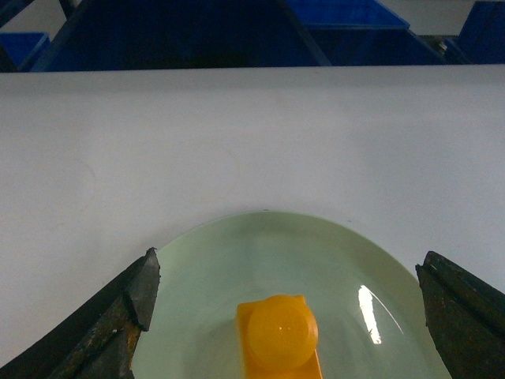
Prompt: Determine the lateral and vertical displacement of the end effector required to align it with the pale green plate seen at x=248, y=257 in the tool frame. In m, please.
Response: Left by 0.016 m and down by 0.057 m

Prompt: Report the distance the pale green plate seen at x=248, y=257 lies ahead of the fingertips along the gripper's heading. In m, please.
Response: 0.071 m

